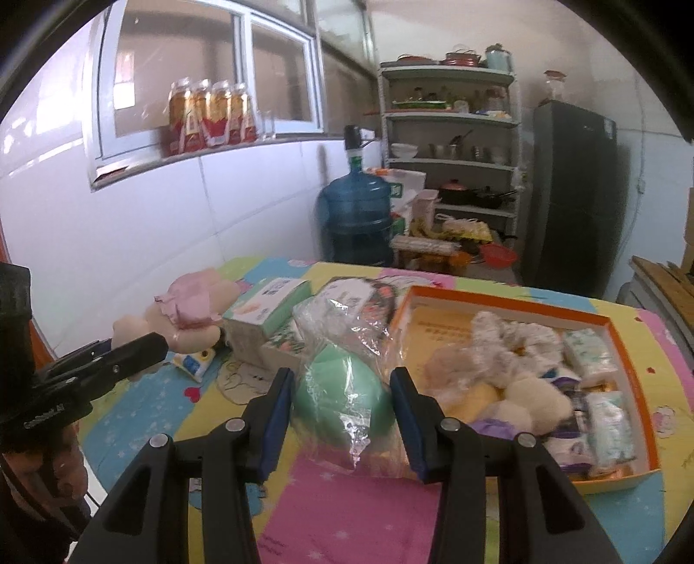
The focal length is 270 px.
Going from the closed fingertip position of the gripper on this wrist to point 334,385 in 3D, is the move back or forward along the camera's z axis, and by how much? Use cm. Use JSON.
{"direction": "back", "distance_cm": 3.2}

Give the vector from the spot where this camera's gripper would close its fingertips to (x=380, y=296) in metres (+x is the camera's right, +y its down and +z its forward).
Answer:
(0.038, -0.043, 0.153)

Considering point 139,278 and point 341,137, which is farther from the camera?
point 341,137

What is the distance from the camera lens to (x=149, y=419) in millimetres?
218

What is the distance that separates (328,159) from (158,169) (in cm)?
78.7

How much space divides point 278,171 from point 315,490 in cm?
80.6

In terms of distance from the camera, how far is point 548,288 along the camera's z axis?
1.55 metres

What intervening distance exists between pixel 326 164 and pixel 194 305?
103.0 centimetres

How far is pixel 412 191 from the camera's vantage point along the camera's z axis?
49.26 inches

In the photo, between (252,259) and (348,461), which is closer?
(348,461)

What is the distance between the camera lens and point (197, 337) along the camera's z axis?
154 mm

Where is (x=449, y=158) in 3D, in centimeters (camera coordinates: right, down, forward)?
(78.3, -107.2, 165.1)

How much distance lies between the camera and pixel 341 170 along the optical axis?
1.15 metres

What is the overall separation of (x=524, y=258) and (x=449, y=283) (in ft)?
6.52

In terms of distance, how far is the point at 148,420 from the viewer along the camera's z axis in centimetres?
21.6

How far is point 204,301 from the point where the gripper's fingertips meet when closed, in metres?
0.10

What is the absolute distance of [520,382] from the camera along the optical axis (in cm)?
17.4

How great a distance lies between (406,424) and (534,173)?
89.75 inches

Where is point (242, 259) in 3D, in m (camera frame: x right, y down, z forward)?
(-0.231, -0.099, 0.573)

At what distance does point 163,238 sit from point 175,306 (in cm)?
39.3

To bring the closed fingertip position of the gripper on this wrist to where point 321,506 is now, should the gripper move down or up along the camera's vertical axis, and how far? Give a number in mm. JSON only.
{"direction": "down", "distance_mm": 112}

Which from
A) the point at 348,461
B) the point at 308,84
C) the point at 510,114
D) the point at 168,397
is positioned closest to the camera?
the point at 348,461

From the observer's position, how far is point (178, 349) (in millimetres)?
150

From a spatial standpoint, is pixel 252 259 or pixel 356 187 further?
pixel 356 187

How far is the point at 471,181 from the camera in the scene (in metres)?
1.81

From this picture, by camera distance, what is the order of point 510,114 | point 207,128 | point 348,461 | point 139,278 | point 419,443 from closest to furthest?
1. point 419,443
2. point 348,461
3. point 139,278
4. point 207,128
5. point 510,114

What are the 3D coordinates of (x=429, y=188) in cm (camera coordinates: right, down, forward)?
(70.0, -93.2, 194.4)
